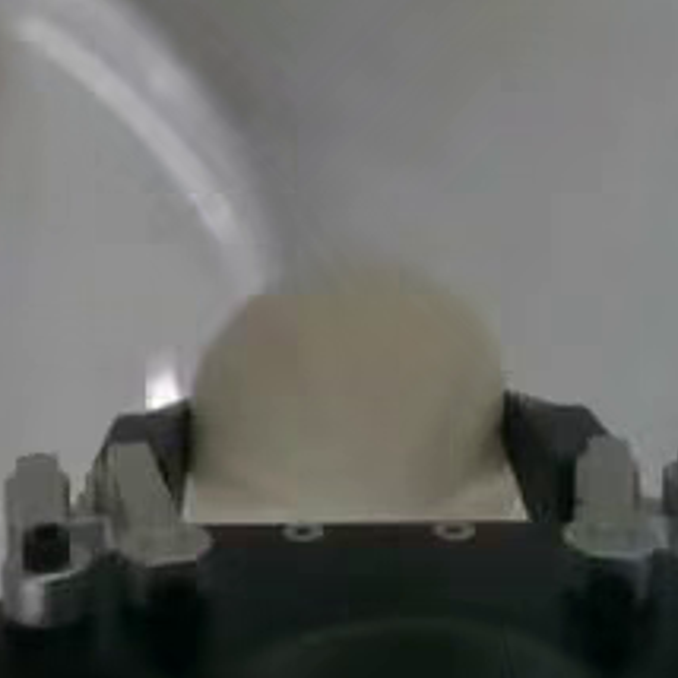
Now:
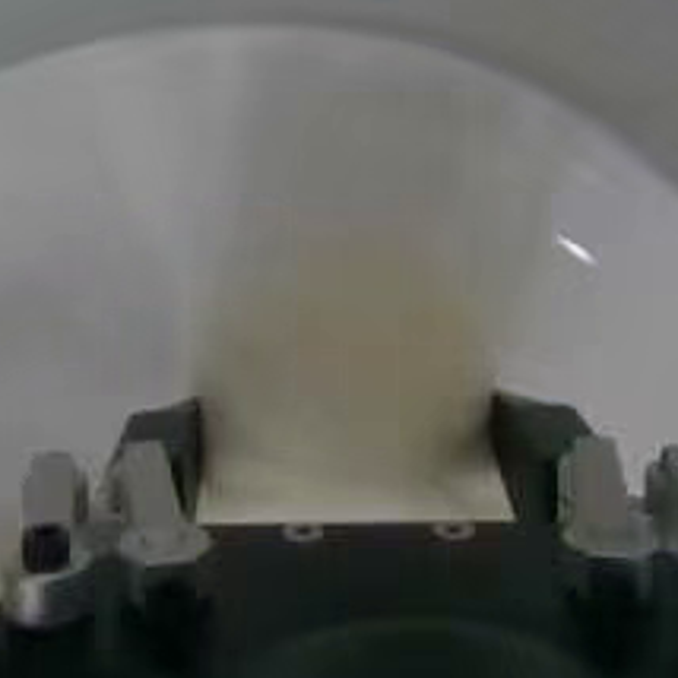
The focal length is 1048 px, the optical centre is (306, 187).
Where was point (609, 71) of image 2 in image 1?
out of view
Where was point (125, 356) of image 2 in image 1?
out of view
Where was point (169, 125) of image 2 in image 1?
out of view
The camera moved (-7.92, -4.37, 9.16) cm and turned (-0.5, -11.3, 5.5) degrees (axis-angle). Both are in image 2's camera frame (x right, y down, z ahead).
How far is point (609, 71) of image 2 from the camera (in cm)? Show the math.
Match in image 1: out of view, so can't triangulate
Depth by eye ≈ 27.3 cm
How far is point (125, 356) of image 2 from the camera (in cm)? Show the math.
Match in image 1: out of view, so can't triangulate
Depth by eye ≈ 24.2 cm
